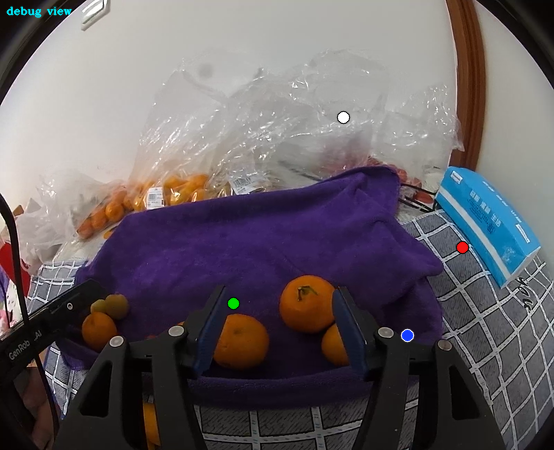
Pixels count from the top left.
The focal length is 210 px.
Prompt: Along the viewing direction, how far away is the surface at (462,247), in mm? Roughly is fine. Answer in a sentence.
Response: The depth of the surface at (462,247) is 173 mm.

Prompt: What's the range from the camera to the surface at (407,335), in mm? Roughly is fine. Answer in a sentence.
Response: The picture puts the surface at (407,335) at a depth of 112 mm.

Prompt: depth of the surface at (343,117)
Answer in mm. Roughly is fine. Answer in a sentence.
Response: Looking through the camera, the surface at (343,117) is about 201 mm away.

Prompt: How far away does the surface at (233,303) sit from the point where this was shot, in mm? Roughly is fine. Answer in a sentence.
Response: The surface at (233,303) is at a depth of 176 mm.

